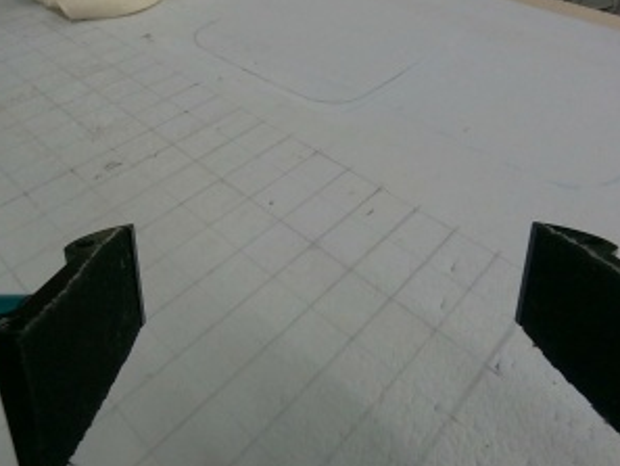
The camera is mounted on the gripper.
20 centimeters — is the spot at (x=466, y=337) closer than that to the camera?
yes
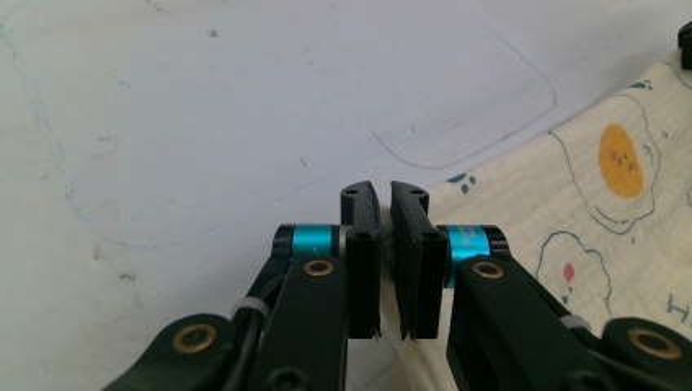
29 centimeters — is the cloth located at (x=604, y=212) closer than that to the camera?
yes
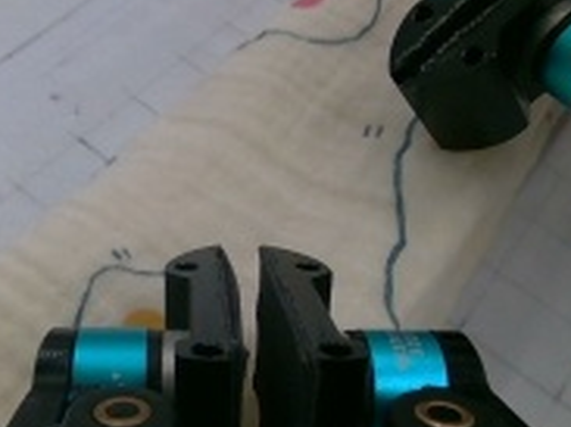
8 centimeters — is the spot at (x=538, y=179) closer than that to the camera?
no
